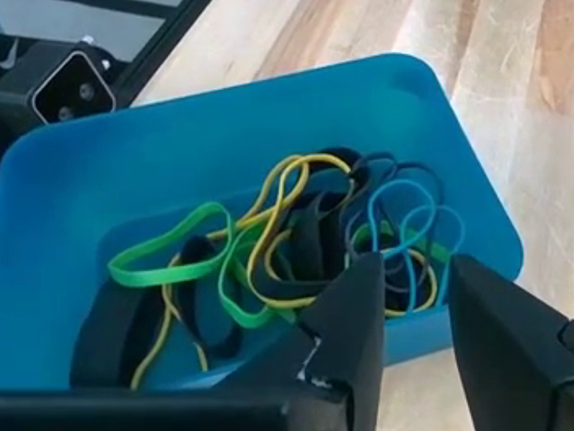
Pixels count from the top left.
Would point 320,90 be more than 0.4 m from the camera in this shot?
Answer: no
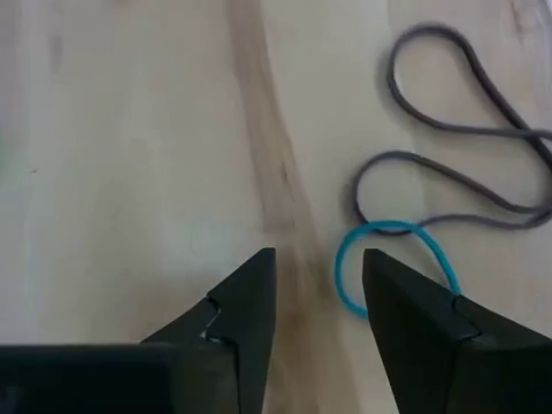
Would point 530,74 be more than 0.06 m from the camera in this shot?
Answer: yes
